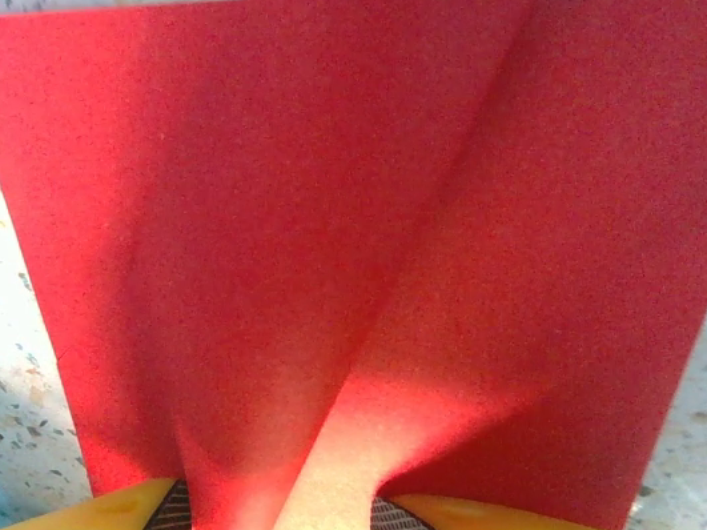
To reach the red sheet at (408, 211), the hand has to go right.
